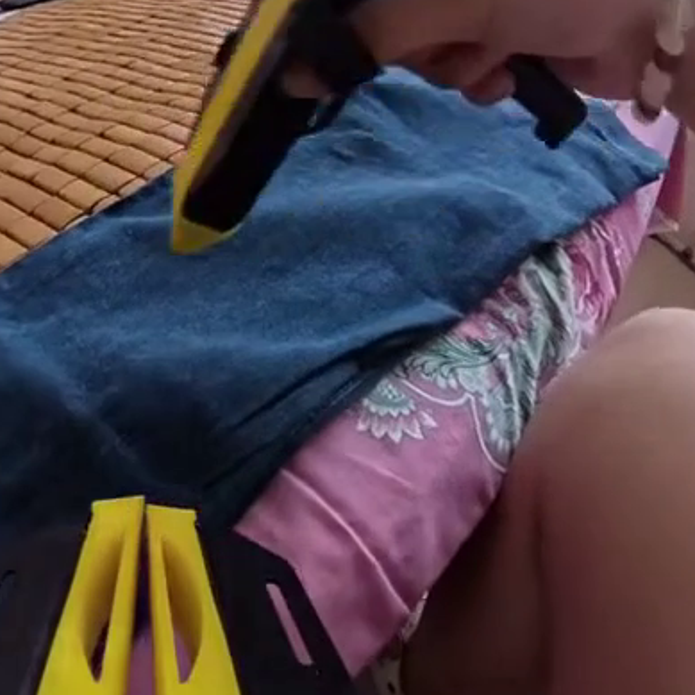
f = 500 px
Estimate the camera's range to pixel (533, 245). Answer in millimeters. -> 363
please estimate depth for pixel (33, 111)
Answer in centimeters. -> 46.7
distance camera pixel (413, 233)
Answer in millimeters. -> 356
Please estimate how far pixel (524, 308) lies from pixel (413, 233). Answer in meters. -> 0.091
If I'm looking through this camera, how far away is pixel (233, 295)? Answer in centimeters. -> 30.6
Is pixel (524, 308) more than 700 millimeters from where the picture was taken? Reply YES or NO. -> NO.
